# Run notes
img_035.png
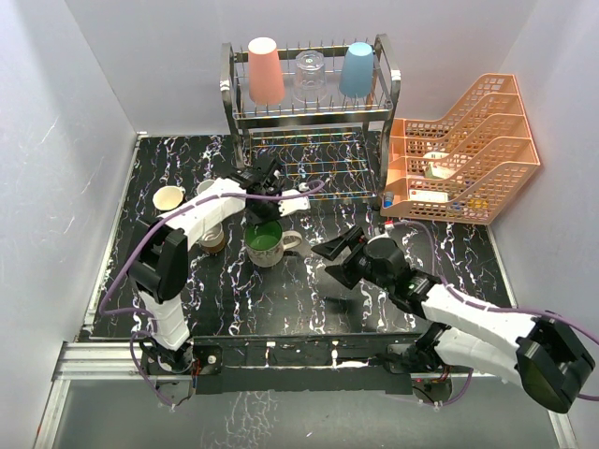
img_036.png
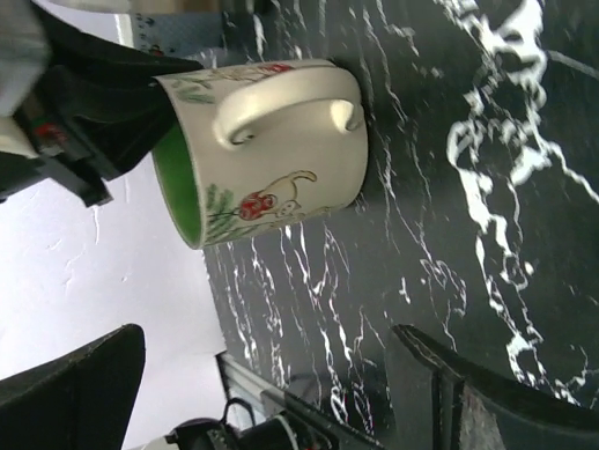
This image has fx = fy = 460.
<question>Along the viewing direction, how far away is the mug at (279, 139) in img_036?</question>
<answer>Approximately 0.250 metres</answer>
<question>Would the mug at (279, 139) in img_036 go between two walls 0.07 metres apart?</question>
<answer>No</answer>
